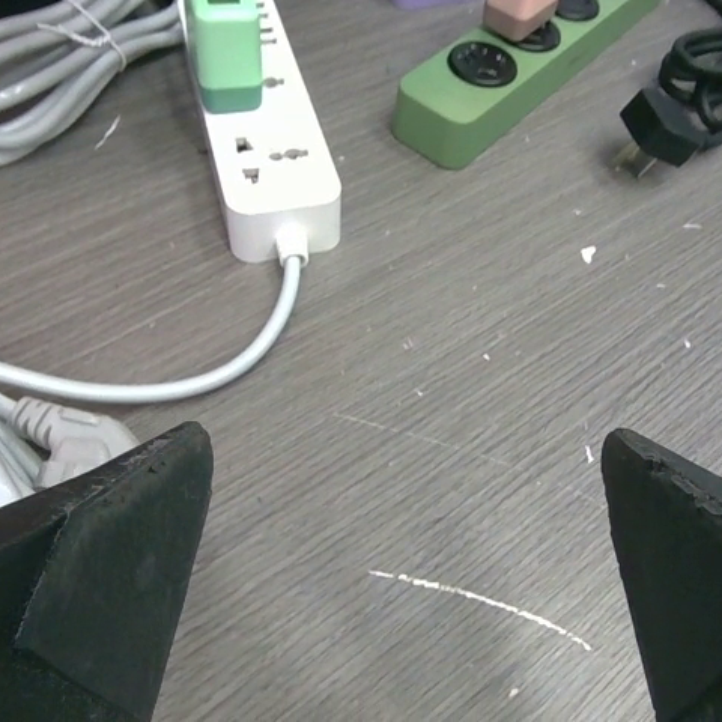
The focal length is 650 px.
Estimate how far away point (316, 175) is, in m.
0.274
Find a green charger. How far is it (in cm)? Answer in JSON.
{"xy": [236, 36], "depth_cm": 25.8}
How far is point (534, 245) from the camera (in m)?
0.312
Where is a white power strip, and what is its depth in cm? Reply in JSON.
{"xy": [268, 146], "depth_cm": 28.0}
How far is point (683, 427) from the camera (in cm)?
27.0
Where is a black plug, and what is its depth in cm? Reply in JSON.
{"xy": [667, 136], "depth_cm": 31.1}
